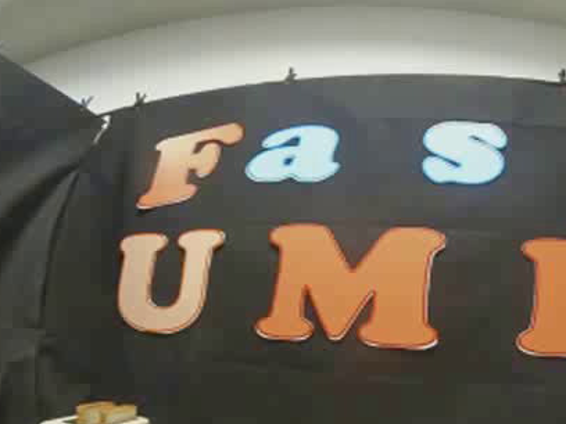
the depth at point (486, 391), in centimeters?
I'd estimate 65.6 centimeters.
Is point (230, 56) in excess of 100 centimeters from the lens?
Yes
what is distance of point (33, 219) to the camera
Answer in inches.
Point (33, 219) sits about 42.7 inches away.
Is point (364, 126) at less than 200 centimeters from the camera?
Yes
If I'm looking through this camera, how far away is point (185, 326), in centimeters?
I'd say 90.0 centimeters.
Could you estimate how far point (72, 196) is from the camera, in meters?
Roughly 1.158 meters.
